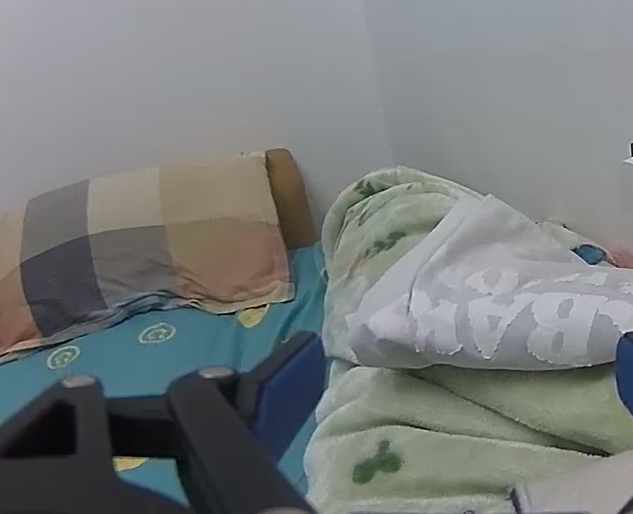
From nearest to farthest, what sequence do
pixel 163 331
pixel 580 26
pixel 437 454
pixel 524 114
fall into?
pixel 437 454, pixel 580 26, pixel 524 114, pixel 163 331

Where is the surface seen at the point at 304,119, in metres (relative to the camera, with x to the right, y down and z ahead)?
(-0.036, -0.340, 1.551)

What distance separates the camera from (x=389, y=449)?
0.434m

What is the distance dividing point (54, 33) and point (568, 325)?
1.410 m

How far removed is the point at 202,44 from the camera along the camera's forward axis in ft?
4.767

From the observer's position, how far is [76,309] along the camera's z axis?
1210 mm

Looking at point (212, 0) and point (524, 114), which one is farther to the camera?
point (212, 0)

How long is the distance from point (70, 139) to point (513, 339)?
1328mm

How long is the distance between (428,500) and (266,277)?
87.1cm

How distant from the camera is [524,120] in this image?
889 millimetres

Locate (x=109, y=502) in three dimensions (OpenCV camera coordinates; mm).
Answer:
(-24, 27, 63)

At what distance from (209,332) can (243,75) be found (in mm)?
682

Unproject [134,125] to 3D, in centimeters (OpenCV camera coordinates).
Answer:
(-44.9, -30.1, 146.4)

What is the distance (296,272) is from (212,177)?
297 millimetres

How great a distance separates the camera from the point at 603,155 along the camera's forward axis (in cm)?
71.5

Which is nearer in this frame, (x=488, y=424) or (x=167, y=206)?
(x=488, y=424)

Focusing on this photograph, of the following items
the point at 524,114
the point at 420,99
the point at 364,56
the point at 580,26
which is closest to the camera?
the point at 580,26

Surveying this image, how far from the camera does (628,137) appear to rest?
2.159 ft

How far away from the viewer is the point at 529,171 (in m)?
0.927

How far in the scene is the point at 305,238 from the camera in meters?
1.444

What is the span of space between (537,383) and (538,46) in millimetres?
573

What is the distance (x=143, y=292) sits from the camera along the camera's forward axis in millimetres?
1237

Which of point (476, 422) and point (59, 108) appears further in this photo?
point (59, 108)
